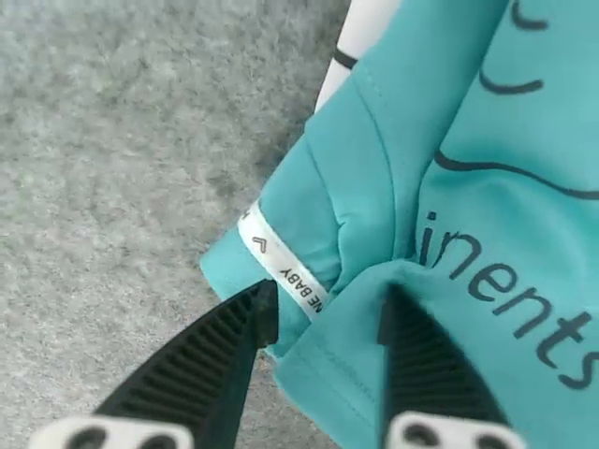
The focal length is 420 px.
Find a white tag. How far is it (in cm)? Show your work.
Location: (260, 238)
Opposite edges: (244, 214), (319, 312)
Apparent size = sqrt((319 - 244)**2 + (312 - 214)**2) = 123 px
Real size ~ 3.9 cm
Depth = focal length * real size / apparent size = 420 * 3.9 / 123 = 13.3 cm
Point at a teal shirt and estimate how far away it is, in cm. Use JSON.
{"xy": [442, 178], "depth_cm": 11.2}
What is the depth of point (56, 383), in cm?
22.6
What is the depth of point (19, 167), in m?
0.169
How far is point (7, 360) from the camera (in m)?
0.219
